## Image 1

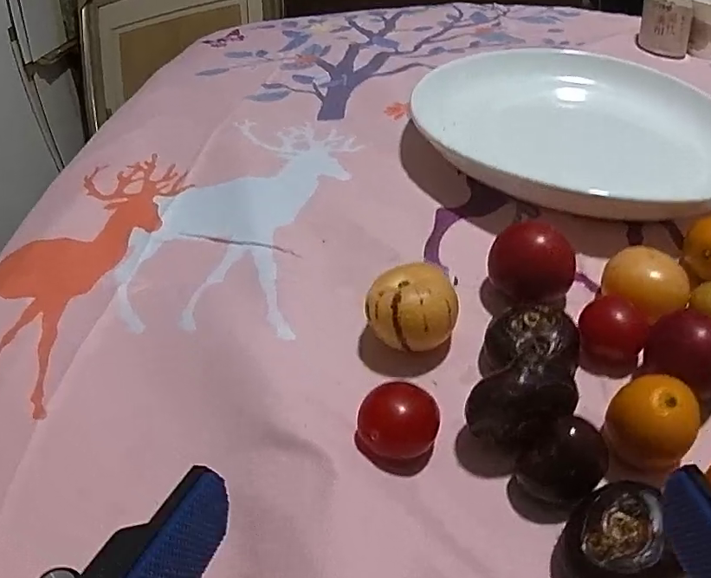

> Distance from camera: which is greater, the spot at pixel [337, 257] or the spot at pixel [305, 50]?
the spot at pixel [305, 50]
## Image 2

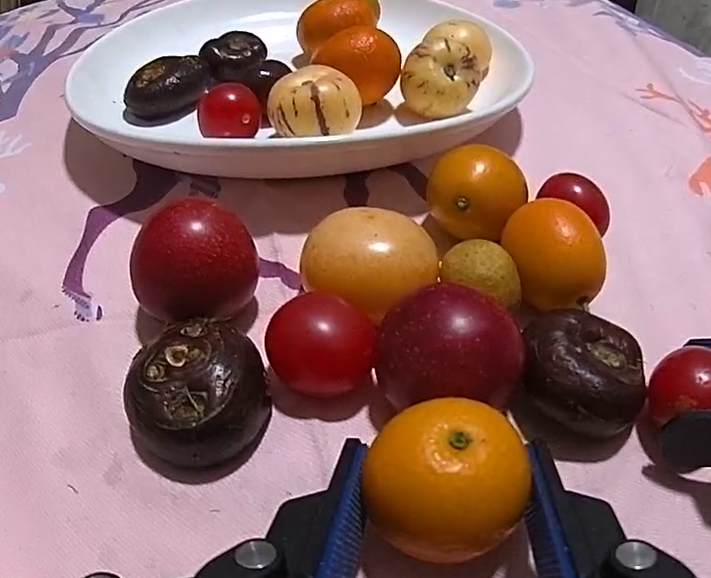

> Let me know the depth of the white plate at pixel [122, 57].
0.286 metres
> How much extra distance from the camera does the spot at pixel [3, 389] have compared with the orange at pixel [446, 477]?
0.055 metres
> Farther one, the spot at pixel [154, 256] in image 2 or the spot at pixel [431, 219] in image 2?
the spot at pixel [431, 219] in image 2
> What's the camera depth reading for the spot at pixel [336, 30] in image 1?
0.647 metres
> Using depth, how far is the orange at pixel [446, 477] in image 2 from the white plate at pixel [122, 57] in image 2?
0.310 metres
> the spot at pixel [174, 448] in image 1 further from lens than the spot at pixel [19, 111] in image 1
no
